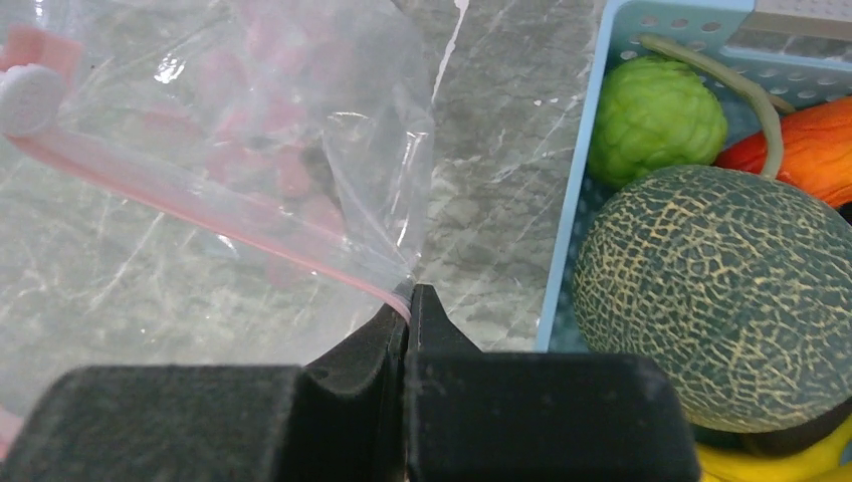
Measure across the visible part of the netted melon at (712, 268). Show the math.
Actual size ≈ 10.6 cm
Edge pixels: (712, 168), (712, 428)
Apparent size = 428 - 168 = 260 px
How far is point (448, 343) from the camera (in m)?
0.090
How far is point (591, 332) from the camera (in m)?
0.199
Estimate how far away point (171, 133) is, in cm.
32.5
